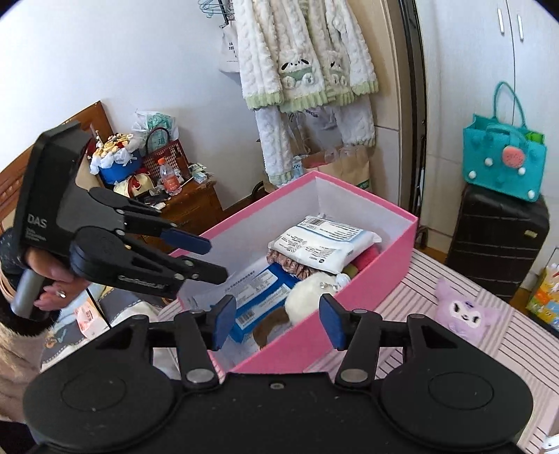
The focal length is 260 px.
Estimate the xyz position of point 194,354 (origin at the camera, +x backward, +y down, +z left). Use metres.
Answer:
(-0.066, 0.032, 0.023)

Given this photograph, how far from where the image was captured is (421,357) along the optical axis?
5.8 centimetres

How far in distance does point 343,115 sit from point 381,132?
0.211m

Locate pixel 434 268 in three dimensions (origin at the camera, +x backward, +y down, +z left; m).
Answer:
(-0.357, 0.042, -0.250)

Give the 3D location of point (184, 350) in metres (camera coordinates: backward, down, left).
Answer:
(-0.068, 0.032, 0.027)

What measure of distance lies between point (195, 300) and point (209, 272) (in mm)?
186

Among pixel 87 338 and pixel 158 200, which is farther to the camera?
pixel 158 200

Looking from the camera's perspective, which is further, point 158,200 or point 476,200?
point 158,200

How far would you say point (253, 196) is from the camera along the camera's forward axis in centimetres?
167.9

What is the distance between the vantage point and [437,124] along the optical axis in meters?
0.787

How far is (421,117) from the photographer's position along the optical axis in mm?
891

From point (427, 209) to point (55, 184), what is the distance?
1264mm

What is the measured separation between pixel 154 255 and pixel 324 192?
0.325 metres

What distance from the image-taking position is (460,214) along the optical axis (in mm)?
734

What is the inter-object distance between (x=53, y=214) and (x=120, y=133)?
1144 mm

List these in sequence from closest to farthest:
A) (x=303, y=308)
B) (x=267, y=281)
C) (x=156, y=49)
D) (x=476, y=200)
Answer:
(x=303, y=308)
(x=267, y=281)
(x=476, y=200)
(x=156, y=49)

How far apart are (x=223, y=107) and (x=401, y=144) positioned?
3.186 feet

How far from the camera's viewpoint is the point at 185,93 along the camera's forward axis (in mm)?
1159

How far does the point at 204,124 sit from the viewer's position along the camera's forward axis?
1.308 meters

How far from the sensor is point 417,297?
1.085ft

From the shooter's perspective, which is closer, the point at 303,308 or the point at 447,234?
the point at 303,308

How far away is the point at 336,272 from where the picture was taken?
31.5 centimetres

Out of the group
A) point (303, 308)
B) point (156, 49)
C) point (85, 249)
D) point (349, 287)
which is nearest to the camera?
point (85, 249)
